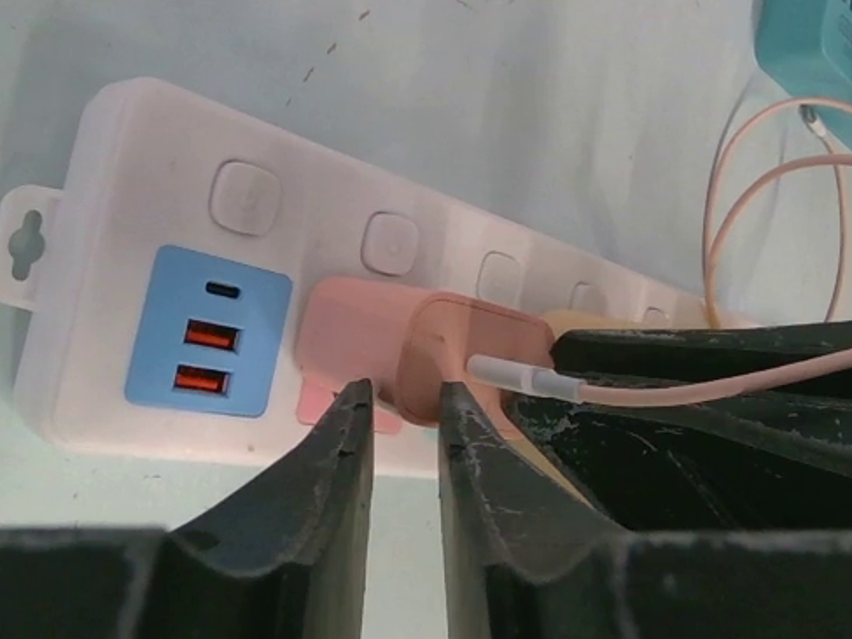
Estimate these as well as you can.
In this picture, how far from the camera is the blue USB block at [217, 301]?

Judging by eye, the blue USB block at [217, 301] is 6.5 inches from the camera.

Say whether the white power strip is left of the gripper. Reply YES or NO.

YES.

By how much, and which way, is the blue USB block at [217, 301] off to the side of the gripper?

The TCP must translate sideways to align with the blue USB block at [217, 301], by 1.6 inches left.

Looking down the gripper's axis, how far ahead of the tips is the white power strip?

The approach-axis offset between the TCP and the white power strip is 1.6 inches.

